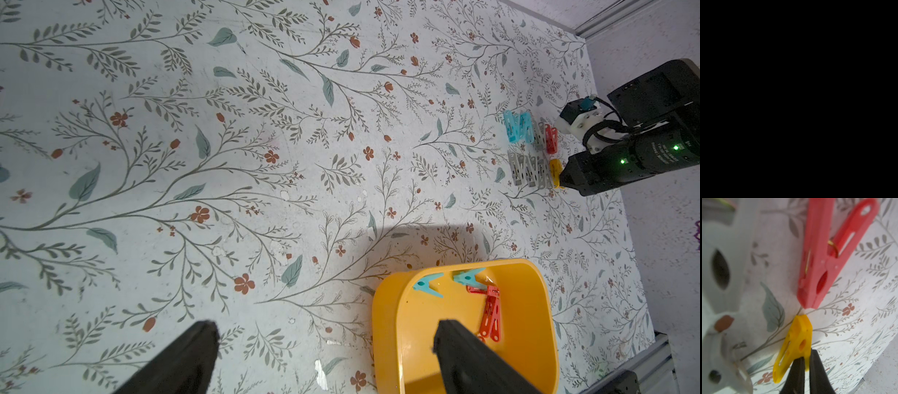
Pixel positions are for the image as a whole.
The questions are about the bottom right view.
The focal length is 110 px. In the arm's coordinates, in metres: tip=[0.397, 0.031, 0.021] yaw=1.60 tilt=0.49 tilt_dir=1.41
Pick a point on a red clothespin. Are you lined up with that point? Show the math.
Red clothespin: pixel (814, 248)
Spot straight below the gripper: (804, 349)
Gap right in the image ≈ -0.002 m
Gap up in the image ≈ 0.085 m
Image right, in the arm's axes = (cos(yaw), sin(yaw)) = (cos(1.60), sin(1.60)) = (-0.029, 1.000)
Image up, in the arm's axes = (-sin(yaw), cos(yaw)) = (-1.000, -0.029)
Move = gap right * image right + gap up * image up = -0.002 * (-0.029, 1.000) + 0.085 * (-1.000, -0.029) = (-0.085, -0.004) m
Target = tip + move = (0.397, 0.031) + (-0.085, -0.004) = (0.312, 0.027) m
Length of the move = sqrt((-0.085)^2 + (-0.004)^2) = 0.085 m
Lined up (within 0.02 m)? 0.085 >= 0.02, so no
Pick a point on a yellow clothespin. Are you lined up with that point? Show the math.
Yellow clothespin: pixel (801, 332)
Spot straight below the gripper: (804, 349)
Gap right in the image ≈ -0.008 m
Gap up in the image ≈ 0.039 m
Image right, in the arm's axes = (cos(yaw), sin(yaw)) = (cos(1.60), sin(1.60)) = (-0.029, 1.000)
Image up, in the arm's axes = (-sin(yaw), cos(yaw)) = (-1.000, -0.029)
Move = gap right * image right + gap up * image up = -0.008 * (-0.029, 1.000) + 0.039 * (-1.000, -0.029) = (-0.039, -0.009) m
Target = tip + move = (0.397, 0.031) + (-0.039, -0.009) = (0.358, 0.022) m
Length of the move = sqrt((-0.039)^2 + (-0.009)^2) = 0.040 m
Lined up (within 0.02 m)? 0.040 >= 0.02, so no
